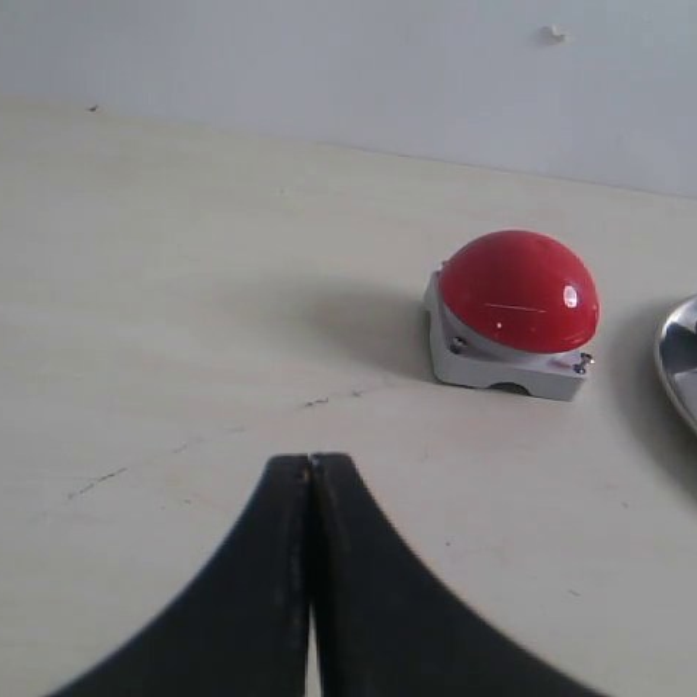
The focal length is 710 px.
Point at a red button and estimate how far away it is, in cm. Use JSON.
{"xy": [516, 286], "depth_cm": 37.2}
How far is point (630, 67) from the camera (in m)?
0.588
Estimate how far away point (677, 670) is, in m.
0.280
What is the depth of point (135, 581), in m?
0.287
